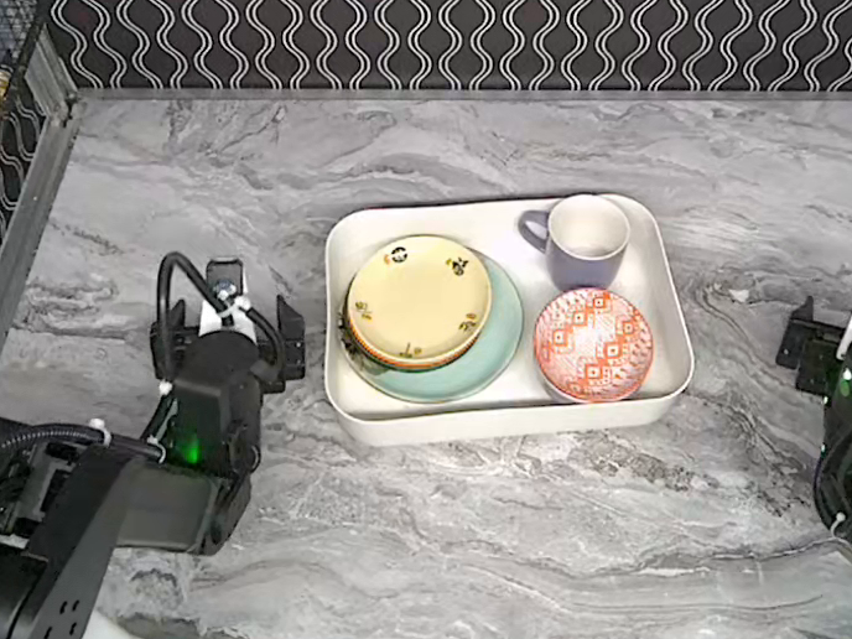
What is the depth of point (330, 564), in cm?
85.7
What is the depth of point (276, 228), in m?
1.097
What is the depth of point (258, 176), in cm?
114.4
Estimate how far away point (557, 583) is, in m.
0.844
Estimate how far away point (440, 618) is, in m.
0.828
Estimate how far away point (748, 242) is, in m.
1.083
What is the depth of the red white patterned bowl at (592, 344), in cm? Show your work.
Opposite edges: (550, 303), (633, 386)
Physical size ≈ 11.7 cm
Size in pixels = √((633 − 550)² + (386 − 303)²) = 117 px
Focal length ≈ 920 px
Distance from the camera = focal length × physical size / size in pixels = 920 × 11.7 / 117 = 92.0 cm
